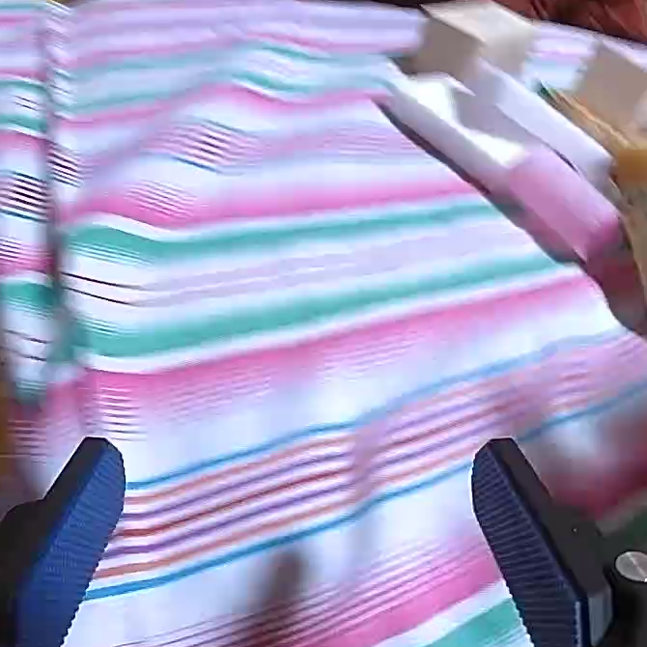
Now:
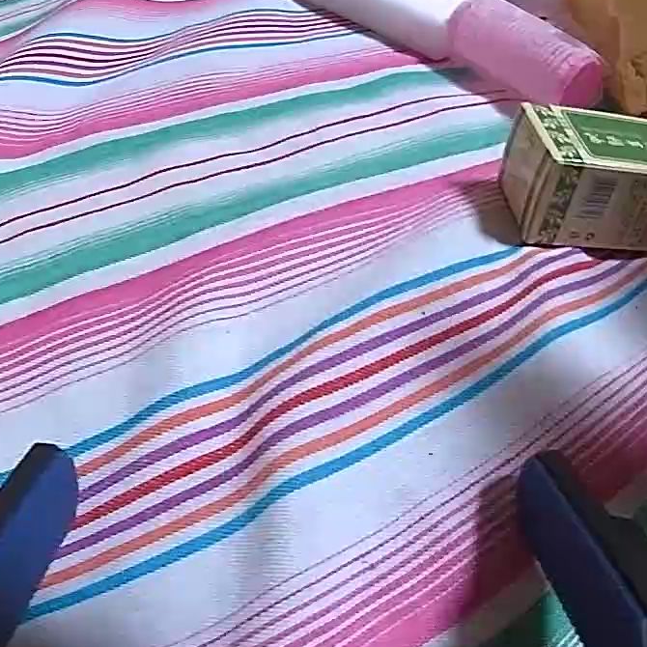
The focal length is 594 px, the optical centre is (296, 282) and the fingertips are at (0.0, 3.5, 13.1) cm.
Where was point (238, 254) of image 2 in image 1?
[352, 338]
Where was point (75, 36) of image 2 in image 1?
[210, 123]
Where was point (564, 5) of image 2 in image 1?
[601, 168]
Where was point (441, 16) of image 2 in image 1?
[503, 159]
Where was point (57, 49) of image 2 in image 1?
[196, 134]
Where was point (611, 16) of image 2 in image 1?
[636, 184]
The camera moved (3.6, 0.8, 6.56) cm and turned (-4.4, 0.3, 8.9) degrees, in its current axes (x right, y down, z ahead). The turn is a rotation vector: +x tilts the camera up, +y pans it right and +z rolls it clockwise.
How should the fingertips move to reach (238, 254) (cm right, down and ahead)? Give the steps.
Same point in image 1: (352, 338)
Lens distortion: small
With the camera's turn undone = (352, 338) rotated by (4.4, -0.3, -8.9) degrees = (353, 283)
Disparity in x = 353 − 238 = 115 px
Pixels from centre = 353 − 296 = 57 px
Depth = (focal length × move right − pixels from centre × move ahead) / disparity = (594 × 3.6 − 57 × 6.56) / 115 = (2138.4 − 373.92) / 115 = 1764.48 / 115 = 15.3 cm
Right of the camera = (x − centre x) × depth / focal length = (238 − 296) × 15.3 / 594 = -1.5 cm
Down from the camera = (y − centre y) × depth / focal length = (254 − 282) × 15.3 / 594 = -0.7 cm
From the fingertips = (right, down, depth) − fingertips = (-1.5, -0.7, 15.3) − (0.0, 3.5, 13.1) = (-1.5, -4.2, 2.2) cm
Is that point where the fingertips would close? no
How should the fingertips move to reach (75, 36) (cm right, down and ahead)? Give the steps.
Same point in image 1: (210, 123)
Lens distortion: too large to triangulate
Depth ≈ 22.5 cm
Right of the camera ≈ -9.4 cm
Down from the camera ≈ -10.5 cm
From the fingertips = (right, down, depth) − fingertips = (-9.4, -10.5, 22.5) − (0.0, 3.5, 13.1) = (-9.4, -14.0, 9.4) cm
Is that point where the fingertips would close? no
